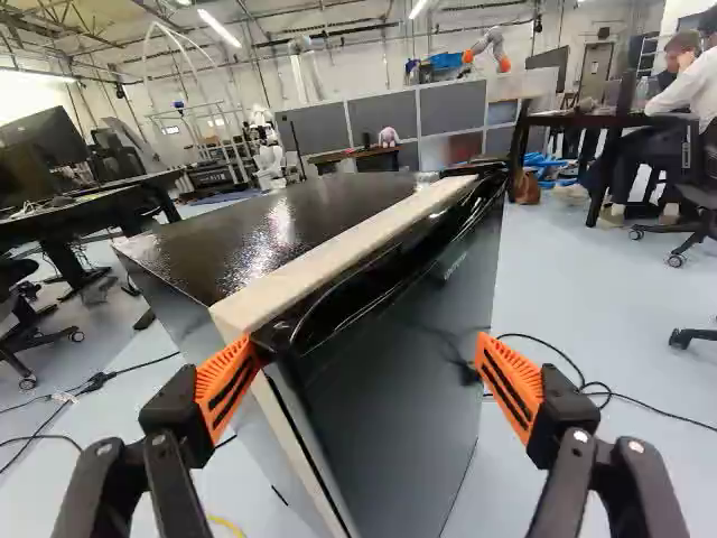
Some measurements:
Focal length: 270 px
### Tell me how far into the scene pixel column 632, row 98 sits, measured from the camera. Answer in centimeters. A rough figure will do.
roughly 159 cm

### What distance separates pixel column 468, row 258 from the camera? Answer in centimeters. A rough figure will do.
roughly 35 cm

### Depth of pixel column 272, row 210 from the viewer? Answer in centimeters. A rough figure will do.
roughly 40 cm

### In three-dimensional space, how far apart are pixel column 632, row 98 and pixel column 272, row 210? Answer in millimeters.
roughly 2370 mm

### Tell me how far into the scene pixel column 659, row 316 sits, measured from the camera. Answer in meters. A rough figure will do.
roughly 1.16 m

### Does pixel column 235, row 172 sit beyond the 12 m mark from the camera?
nope

